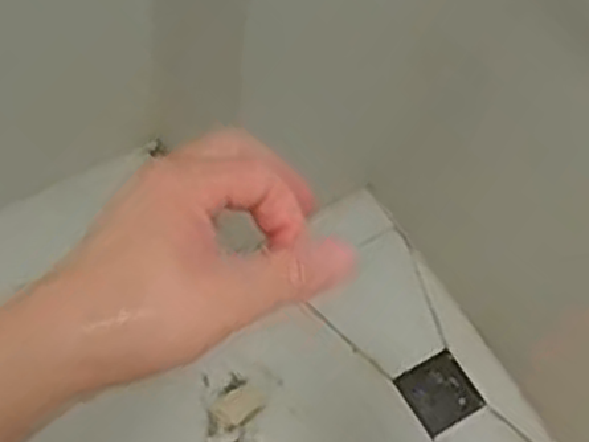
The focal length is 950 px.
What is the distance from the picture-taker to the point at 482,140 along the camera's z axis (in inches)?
59.85

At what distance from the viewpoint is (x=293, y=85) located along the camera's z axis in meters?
1.455

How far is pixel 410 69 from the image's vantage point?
57.91 inches

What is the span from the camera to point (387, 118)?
1.513m

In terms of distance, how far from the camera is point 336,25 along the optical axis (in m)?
1.396

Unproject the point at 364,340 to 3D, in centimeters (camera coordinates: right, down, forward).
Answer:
(10.8, 18.3, 145.2)

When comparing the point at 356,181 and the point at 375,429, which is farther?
the point at 356,181

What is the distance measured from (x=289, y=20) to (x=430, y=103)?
0.908 feet

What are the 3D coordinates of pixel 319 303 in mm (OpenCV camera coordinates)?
(39, 126, 1449)

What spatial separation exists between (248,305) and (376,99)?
1183mm

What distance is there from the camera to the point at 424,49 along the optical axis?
4.747 ft

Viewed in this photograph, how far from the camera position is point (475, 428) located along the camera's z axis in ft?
4.658

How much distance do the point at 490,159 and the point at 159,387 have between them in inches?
24.94

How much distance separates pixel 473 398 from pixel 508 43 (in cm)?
54.7

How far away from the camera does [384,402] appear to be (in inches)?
56.11

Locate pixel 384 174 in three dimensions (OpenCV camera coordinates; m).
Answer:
(0.149, -0.078, 1.558)

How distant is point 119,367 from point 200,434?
3.380ft

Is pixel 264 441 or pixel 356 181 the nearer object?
pixel 264 441

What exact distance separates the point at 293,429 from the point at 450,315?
0.328m

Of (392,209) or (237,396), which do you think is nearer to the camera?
(237,396)

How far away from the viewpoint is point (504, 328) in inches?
59.81
